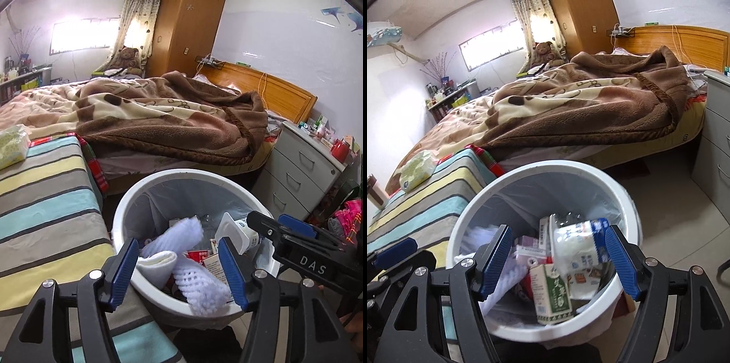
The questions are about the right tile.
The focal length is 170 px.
Q: How far from the camera would you say the yogurt cup at (580, 246) is? Use a full sentence.
A: The camera sees the yogurt cup at (580, 246) at a depth of 150 millimeters.
Q: How far from the camera would you say the pale tiled floor at (672, 201) is? Use a full sentence.
A: The camera sees the pale tiled floor at (672, 201) at a depth of 659 millimeters.
Q: How far from the camera would you say the teddy bear at (543, 50) is? Use a full sentence.
A: The camera sees the teddy bear at (543, 50) at a depth of 1901 millimeters.
